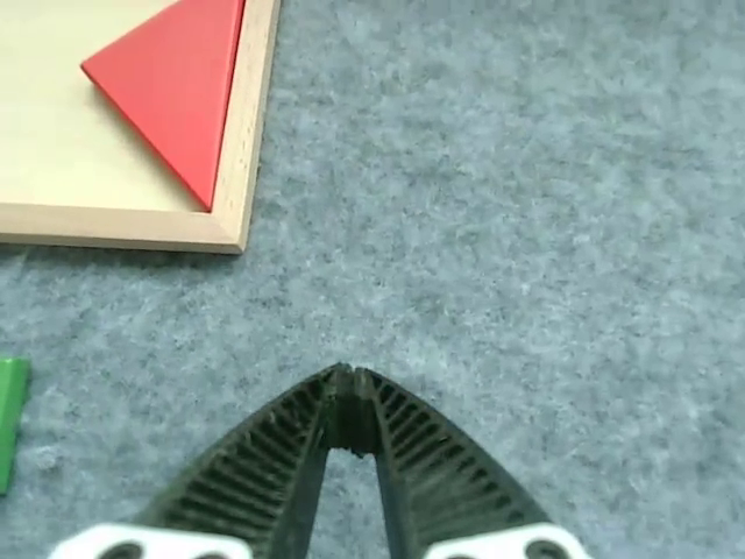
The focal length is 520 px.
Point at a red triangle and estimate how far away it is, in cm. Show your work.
Position in the image: (167, 75)
Edges: (96, 84), (226, 105)
Size in the image = √((226 − 96)² + (105 − 84)²) = 132 px
True size ≈ 4.1 cm
Depth = focal length × true size / size in the image = 520 × 4.1 / 132 = 16.2 cm
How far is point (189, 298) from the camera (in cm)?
15.7
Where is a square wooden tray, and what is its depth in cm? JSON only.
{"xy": [84, 183], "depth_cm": 16.5}
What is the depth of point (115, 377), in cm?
14.9
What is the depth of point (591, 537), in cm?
13.9
